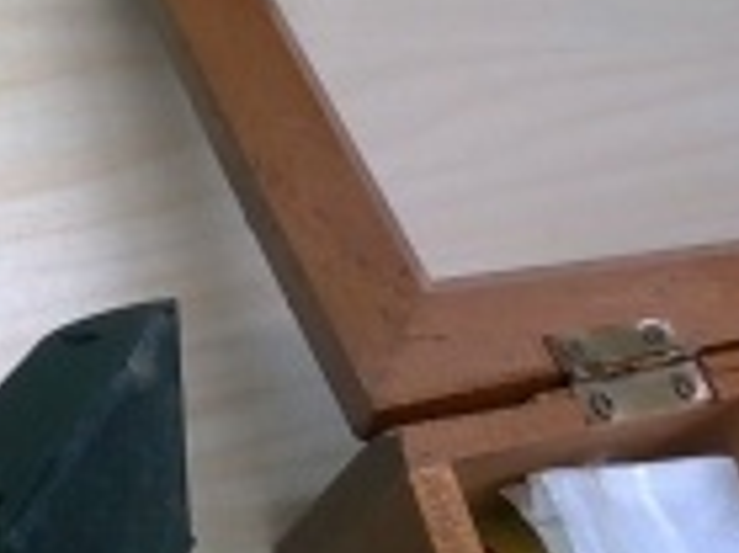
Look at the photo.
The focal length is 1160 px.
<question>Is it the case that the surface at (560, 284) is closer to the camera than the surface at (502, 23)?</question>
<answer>yes</answer>
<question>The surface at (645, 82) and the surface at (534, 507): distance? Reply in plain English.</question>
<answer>About 16.0cm, straight-line.</answer>
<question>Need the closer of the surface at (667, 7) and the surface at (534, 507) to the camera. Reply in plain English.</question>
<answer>The surface at (534, 507), by the look of it.</answer>
